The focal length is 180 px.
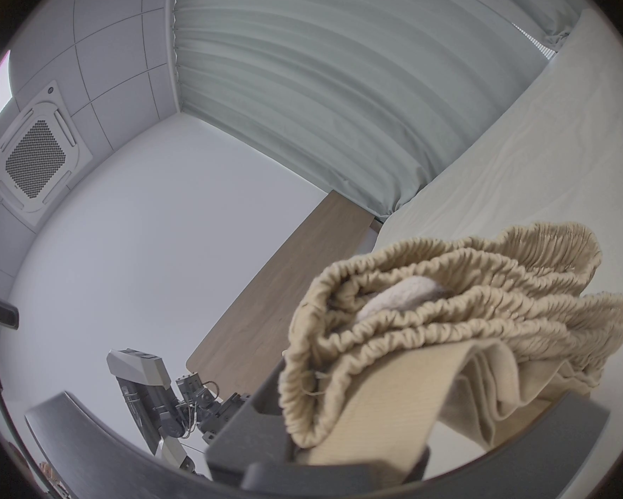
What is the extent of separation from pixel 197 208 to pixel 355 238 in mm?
1110

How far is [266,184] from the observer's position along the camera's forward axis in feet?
4.410

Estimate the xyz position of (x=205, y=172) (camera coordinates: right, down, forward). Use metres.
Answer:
(-0.842, -0.608, 1.257)

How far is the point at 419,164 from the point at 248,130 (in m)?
1.334

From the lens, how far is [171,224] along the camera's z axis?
102.9 cm

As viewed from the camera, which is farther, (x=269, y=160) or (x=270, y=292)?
(x=269, y=160)

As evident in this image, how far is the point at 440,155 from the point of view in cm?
79.2

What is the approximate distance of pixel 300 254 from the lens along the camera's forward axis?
1.110 metres

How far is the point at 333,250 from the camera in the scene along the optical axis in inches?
45.86

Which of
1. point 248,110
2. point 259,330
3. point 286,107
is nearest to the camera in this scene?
point 259,330

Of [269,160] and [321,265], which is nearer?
[321,265]

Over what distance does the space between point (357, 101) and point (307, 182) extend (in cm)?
73.3

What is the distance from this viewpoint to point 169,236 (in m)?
0.993

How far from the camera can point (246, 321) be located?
0.886 metres

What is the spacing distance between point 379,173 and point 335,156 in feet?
1.059

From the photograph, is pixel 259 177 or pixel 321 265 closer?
pixel 321 265

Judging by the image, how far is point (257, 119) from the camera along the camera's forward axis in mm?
1215

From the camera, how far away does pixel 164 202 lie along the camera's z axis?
1.069 metres

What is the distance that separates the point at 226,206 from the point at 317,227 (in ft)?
2.123

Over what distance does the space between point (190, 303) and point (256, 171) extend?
3.516ft

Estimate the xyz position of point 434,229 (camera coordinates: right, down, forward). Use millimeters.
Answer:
(442, -72, 578)

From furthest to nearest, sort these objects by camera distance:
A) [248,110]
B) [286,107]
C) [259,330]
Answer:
1. [248,110]
2. [286,107]
3. [259,330]

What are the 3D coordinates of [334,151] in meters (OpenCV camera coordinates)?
(0.158, -0.669, 1.159)
